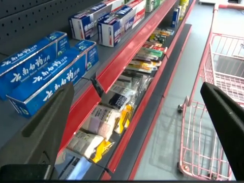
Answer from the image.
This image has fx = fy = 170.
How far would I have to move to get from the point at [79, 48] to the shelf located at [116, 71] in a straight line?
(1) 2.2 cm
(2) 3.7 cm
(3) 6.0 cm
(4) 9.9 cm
4
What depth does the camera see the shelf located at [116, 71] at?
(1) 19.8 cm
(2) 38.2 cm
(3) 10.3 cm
2
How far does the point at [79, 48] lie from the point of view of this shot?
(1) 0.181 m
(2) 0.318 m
2
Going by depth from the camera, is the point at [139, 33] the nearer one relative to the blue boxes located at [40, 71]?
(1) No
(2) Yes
1
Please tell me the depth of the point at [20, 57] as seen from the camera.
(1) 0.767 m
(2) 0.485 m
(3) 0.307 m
3
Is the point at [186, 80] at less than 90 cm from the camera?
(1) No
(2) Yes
1
